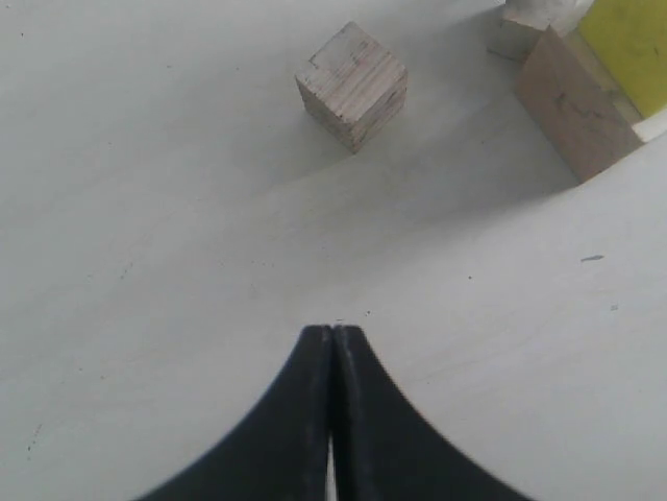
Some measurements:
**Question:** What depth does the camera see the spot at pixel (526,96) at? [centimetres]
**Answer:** 33.6 cm

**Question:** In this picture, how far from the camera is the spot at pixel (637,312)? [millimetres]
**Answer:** 318 mm

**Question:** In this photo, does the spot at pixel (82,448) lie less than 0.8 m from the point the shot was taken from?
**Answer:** Yes

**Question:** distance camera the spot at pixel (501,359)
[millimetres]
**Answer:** 321 mm

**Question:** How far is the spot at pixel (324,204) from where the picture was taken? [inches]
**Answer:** 13.7 in

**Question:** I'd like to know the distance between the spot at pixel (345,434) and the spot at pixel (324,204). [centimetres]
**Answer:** 27.0 cm

